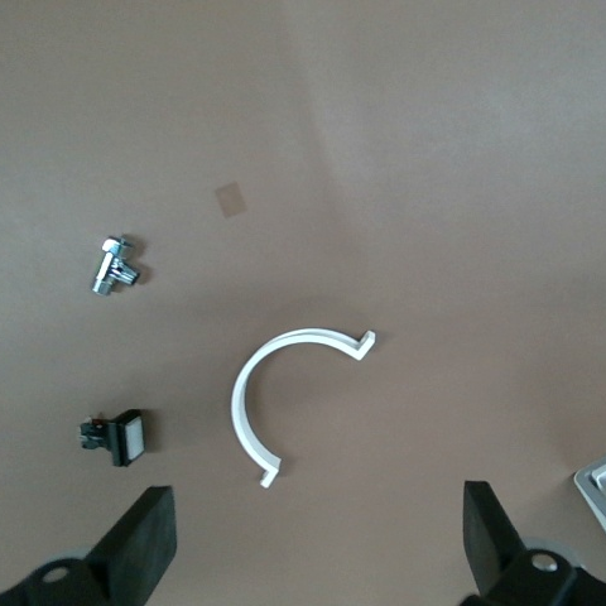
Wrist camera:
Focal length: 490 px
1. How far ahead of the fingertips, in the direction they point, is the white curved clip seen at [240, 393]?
The white curved clip seen at [240, 393]: 32 cm.
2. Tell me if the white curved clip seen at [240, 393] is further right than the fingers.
no
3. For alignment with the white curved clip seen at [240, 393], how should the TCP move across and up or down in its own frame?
The gripper should go 10 cm to the left and 5 cm down.
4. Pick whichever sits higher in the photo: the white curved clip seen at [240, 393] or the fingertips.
The white curved clip seen at [240, 393] is higher in the photo.
